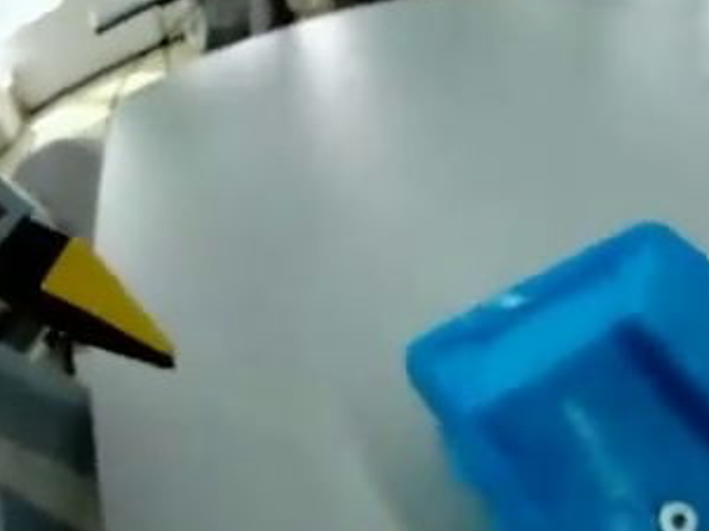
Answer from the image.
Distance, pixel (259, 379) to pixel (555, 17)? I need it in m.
Around 0.57 m

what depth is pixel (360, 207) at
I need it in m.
Around 0.31 m

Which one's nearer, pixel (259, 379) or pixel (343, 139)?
Pixel (259, 379)

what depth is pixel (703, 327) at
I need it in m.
Around 0.16 m

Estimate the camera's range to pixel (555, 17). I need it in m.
Around 0.55 m

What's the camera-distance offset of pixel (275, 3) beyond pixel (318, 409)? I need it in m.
Around 0.65 m

